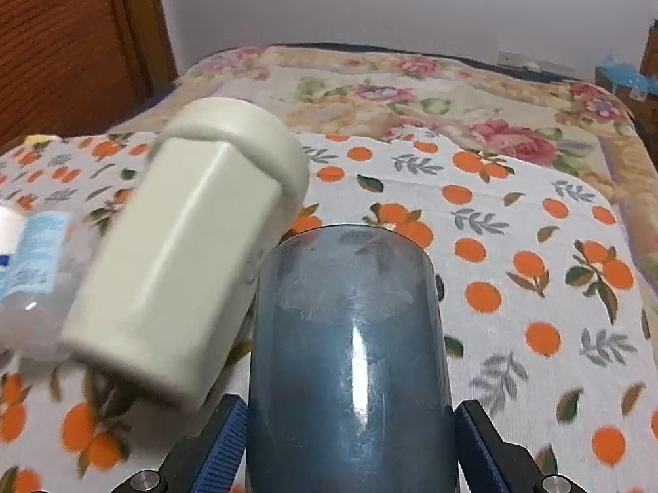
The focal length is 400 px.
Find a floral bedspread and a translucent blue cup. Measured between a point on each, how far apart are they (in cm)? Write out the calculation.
Floral bedspread: at (577, 128), depth: about 84.3 cm
Translucent blue cup: at (351, 433), depth: about 9.7 cm
Difference across the image: about 74.0 cm
Depth difference = 84.3 - 9.7 = 74.6 cm
Straight-line distance = sqrt(difference across the image^2 + depth difference^2) = sqrt(74.0^2 + 74.6^2) = 105.1 cm
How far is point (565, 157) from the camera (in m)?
0.77
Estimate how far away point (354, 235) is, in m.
0.13
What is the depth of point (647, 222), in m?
0.62
